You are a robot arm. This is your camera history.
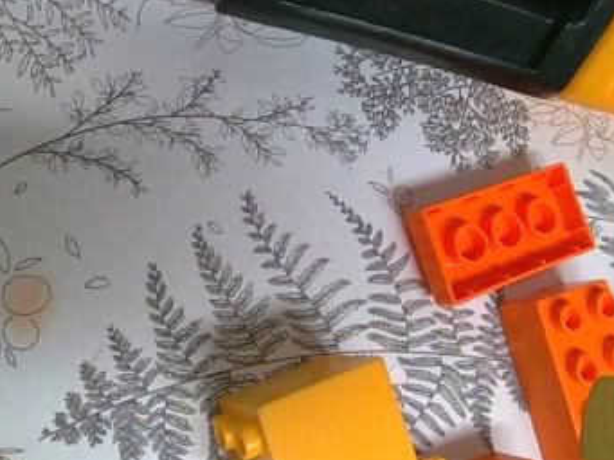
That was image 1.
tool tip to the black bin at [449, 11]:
16 cm
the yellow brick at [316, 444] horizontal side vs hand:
right
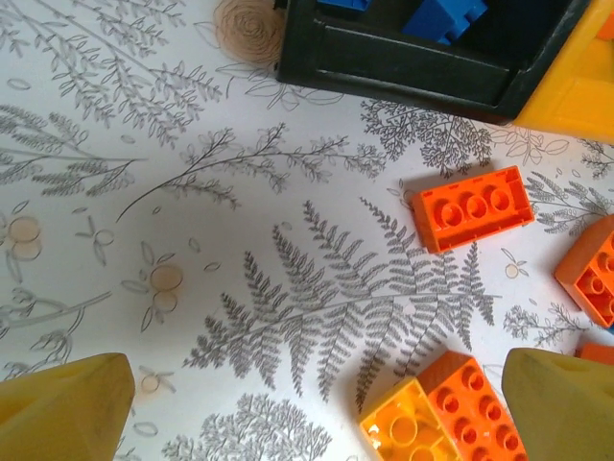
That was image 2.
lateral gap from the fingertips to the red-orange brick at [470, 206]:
right: 8 cm
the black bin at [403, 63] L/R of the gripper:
right
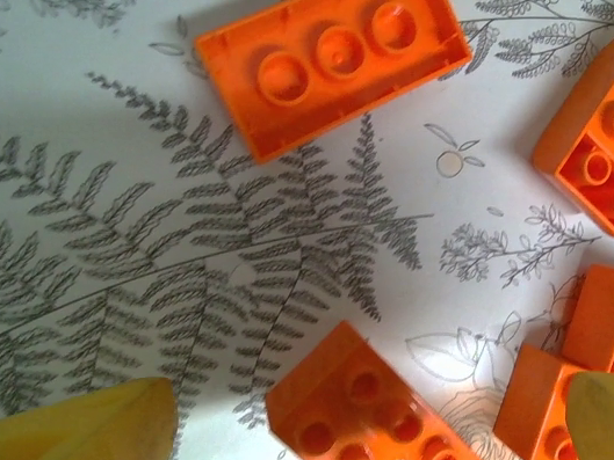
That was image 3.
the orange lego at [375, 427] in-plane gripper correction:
right: 0 cm / down: 2 cm
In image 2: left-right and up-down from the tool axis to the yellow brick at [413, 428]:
right: 4 cm / down: 7 cm
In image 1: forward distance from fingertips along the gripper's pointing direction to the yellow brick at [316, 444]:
6 cm
